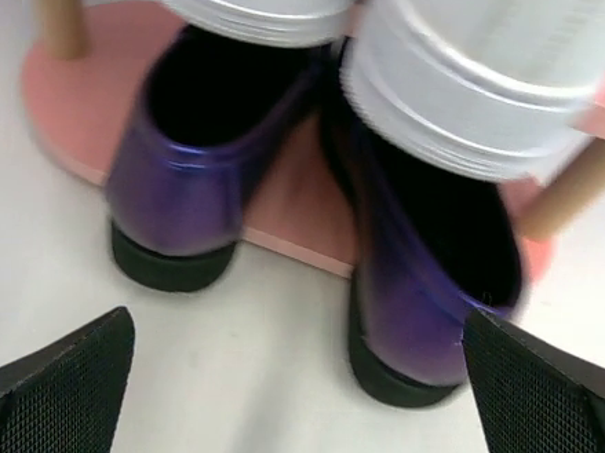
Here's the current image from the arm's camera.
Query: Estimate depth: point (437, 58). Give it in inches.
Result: Its depth is about 6.5 in.
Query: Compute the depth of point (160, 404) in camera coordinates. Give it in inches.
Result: Around 11.4 in.
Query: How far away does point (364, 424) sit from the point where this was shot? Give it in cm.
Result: It's roughly 31.1 cm from the lens.
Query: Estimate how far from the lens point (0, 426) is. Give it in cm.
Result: Point (0, 426) sits about 8.4 cm away.
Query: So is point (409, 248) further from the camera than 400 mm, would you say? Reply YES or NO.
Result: NO
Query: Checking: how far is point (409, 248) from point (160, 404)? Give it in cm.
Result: I'd say 16.2 cm.
